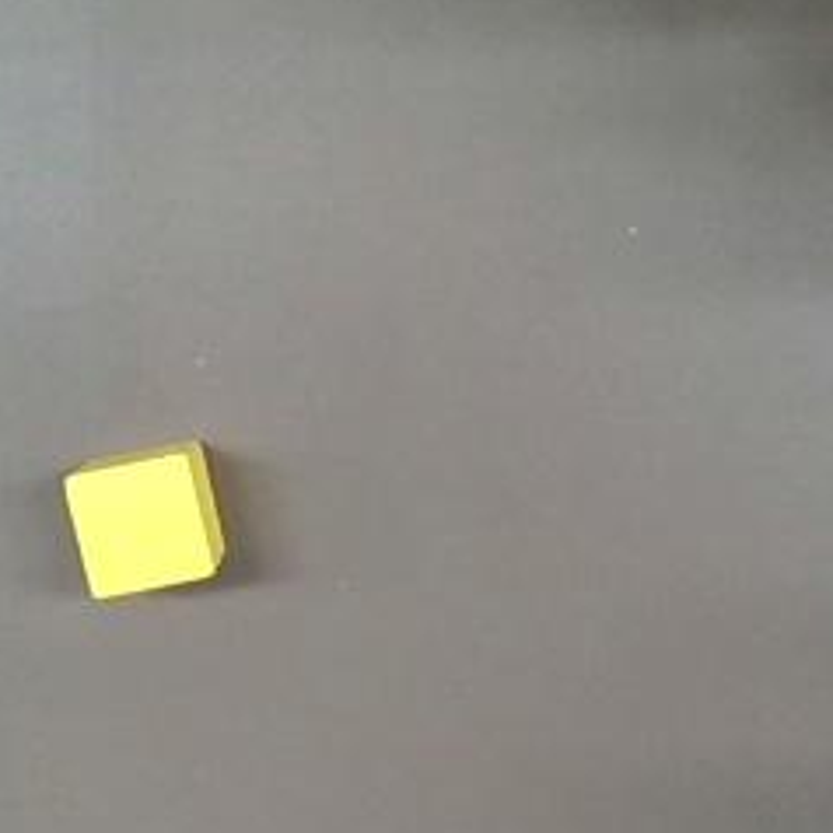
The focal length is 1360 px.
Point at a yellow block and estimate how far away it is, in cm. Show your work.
Location: (145, 519)
Edge pixels: (79, 536), (216, 506)
Size in pixels = sqrt((216 - 79)**2 + (536 - 506)**2) = 140 px
True size ~ 5.4 cm
Distance from the camera = focal length * true size / size in pixels = 1360 * 5.4 / 140 = 52.5 cm
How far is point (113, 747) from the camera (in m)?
0.599
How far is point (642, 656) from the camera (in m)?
0.585
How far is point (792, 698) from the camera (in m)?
0.587
